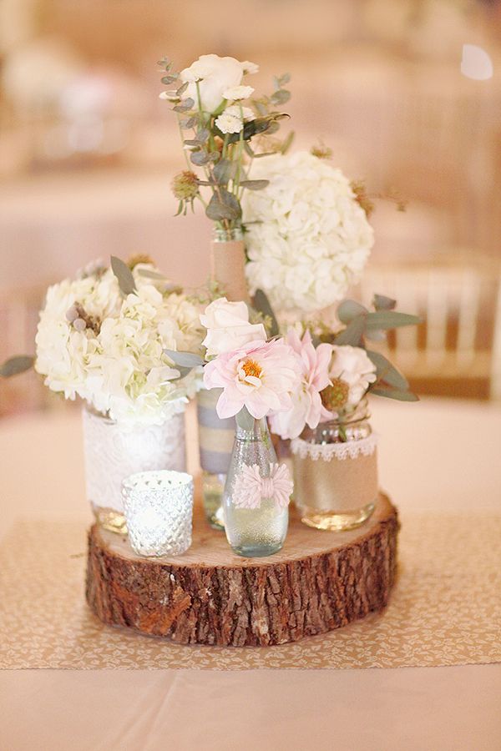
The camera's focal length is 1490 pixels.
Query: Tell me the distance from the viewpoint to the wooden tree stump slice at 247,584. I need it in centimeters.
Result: about 143.8 centimeters
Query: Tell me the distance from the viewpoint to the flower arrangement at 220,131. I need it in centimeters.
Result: about 146.5 centimeters
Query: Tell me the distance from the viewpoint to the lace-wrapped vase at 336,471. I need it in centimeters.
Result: about 150.3 centimeters
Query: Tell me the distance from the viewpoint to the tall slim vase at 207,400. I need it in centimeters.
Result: about 152.2 centimeters
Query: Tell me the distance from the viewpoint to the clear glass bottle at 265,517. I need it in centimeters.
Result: about 144.0 centimeters
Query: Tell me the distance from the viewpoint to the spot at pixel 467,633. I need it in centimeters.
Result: about 146.4 centimeters
